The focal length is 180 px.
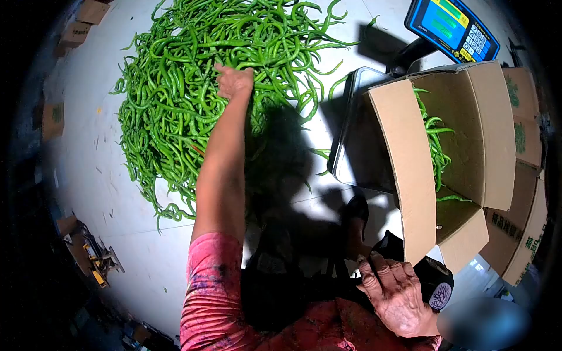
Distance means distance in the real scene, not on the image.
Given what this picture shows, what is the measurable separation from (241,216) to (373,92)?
243 millimetres

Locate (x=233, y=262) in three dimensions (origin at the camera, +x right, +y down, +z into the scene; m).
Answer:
(-0.065, 0.106, 0.199)

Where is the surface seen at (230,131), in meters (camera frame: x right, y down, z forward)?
(-0.090, -0.074, 0.275)

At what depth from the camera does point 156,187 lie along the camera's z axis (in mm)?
640

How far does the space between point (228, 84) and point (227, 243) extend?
348mm

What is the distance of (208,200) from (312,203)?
0.446 meters

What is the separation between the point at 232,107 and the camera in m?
0.308

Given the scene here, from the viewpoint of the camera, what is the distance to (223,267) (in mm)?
183

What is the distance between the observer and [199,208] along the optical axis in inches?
8.87

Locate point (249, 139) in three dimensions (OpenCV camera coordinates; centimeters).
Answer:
(-11.5, -11.6, 54.0)

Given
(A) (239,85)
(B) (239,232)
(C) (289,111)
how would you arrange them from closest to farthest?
(B) (239,232) → (A) (239,85) → (C) (289,111)

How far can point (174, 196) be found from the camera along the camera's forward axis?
2.139 ft

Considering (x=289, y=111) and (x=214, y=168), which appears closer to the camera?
(x=214, y=168)

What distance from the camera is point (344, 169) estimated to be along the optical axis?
48.1cm

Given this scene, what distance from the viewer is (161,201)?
0.645m

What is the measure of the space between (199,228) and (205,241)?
0.024 meters

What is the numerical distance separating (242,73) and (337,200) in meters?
0.491

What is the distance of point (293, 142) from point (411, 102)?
1.274 feet

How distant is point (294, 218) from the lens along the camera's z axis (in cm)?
63.0

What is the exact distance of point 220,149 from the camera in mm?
255

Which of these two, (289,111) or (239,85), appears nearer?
(239,85)

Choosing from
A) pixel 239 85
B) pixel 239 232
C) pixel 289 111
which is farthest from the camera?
pixel 289 111

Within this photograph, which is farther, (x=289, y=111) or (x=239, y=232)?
(x=289, y=111)
